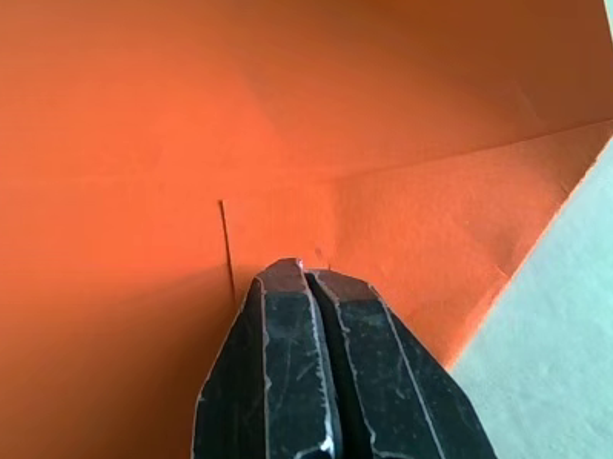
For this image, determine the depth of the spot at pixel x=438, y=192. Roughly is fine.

11 centimeters

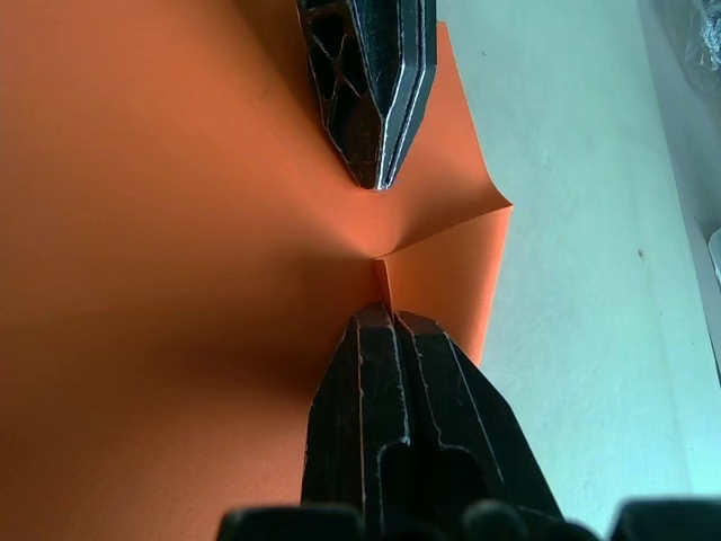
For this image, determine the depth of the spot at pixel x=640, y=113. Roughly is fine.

24 centimeters

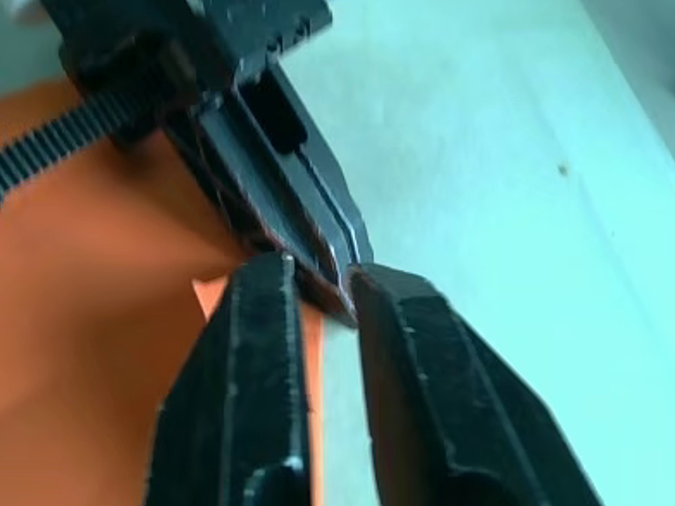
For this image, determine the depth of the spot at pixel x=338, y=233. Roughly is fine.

17 centimeters

